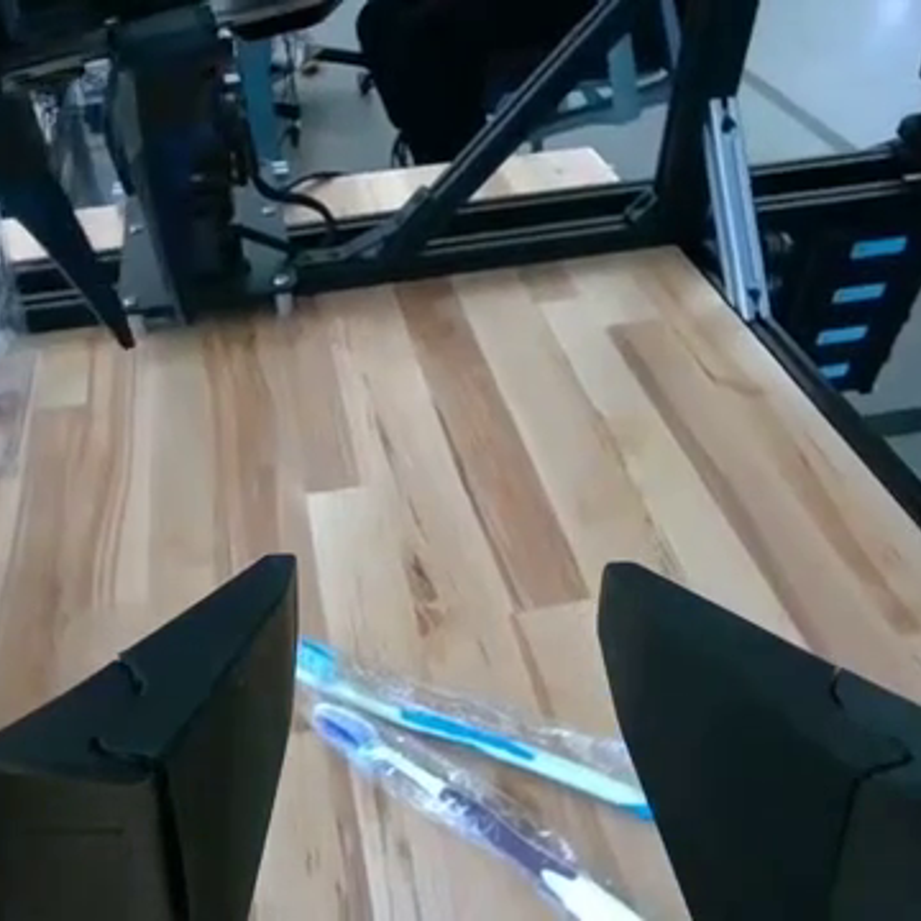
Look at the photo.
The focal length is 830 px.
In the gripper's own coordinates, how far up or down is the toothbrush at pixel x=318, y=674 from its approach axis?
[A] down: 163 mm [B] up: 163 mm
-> A
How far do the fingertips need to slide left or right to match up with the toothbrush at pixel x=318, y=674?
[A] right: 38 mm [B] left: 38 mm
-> B
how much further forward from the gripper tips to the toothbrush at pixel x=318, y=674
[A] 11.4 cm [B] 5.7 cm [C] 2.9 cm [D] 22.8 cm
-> D
